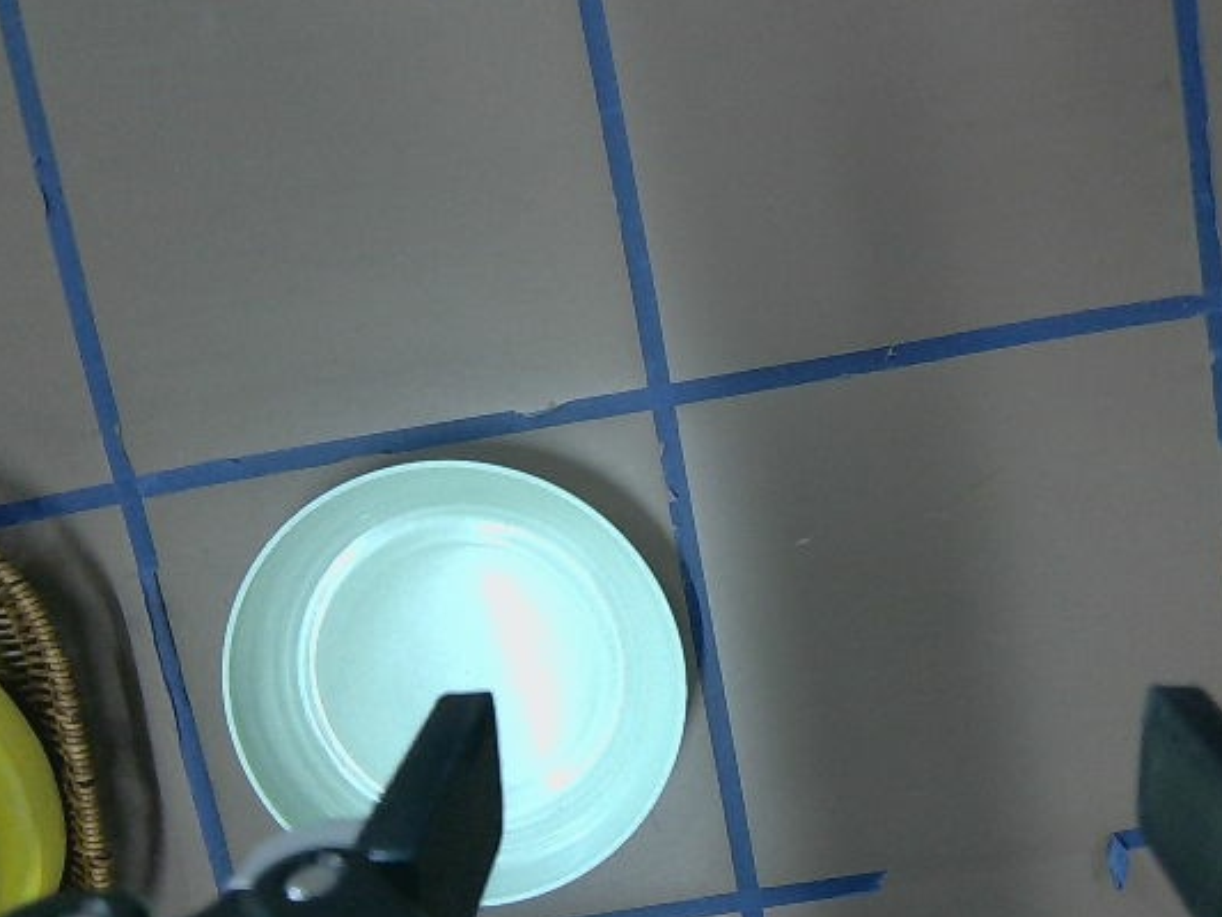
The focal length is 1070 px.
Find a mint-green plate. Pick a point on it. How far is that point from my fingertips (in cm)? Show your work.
Where the fingertips would meet: at (817, 721), depth: about 15.9 cm
Mint-green plate: at (425, 581), depth: about 46.9 cm
Ahead = object depth - fingertip depth = 46.9 - 15.9 = 31.0 cm
Right of the fingertips: about -14.9 cm
Down from the fingertips: about 1.4 cm
Straight-line distance = sqrt(ahead^2 + right^2 + down^2) = sqrt(31.0^2 + (-14.9)^2 + 1.4^2) = 34.4 cm
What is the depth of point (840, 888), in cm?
49.6
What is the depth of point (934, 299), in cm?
45.4
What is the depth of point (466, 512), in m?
0.46
